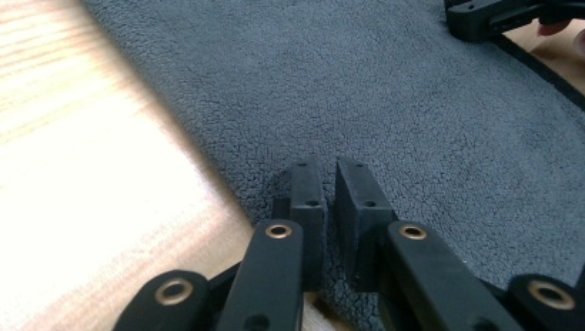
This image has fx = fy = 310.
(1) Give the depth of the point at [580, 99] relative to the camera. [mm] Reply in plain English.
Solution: The camera sees the point at [580, 99] at a depth of 172 millimetres.
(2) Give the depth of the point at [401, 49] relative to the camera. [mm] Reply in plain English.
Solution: The camera sees the point at [401, 49] at a depth of 162 millimetres.
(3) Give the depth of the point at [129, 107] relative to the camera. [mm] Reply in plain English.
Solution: The camera sees the point at [129, 107] at a depth of 116 millimetres.
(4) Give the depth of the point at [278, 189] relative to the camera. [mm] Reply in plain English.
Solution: The camera sees the point at [278, 189] at a depth of 95 millimetres.
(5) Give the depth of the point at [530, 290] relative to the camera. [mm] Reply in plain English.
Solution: The camera sees the point at [530, 290] at a depth of 56 millimetres.
